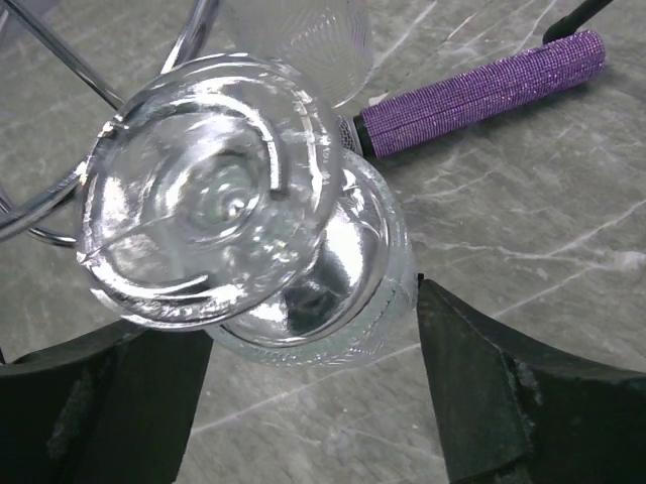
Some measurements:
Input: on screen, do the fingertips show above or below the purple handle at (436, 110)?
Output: Below.
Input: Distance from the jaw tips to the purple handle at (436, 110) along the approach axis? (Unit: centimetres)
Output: 18.5cm.
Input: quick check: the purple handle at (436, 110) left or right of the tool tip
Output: Right.
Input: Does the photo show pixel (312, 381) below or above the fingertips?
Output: Below.
